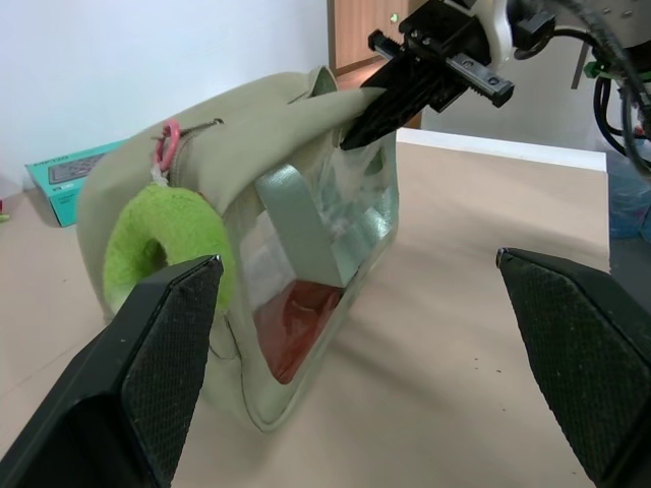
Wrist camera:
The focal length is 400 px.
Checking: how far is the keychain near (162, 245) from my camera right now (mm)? 149 mm.
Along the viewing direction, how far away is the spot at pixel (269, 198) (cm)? 19.4 cm.
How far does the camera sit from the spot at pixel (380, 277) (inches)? 15.1 in.
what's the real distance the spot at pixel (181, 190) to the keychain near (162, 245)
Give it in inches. 0.9 in.
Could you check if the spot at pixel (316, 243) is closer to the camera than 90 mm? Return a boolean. False
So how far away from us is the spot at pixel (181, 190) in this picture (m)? 0.153 m.
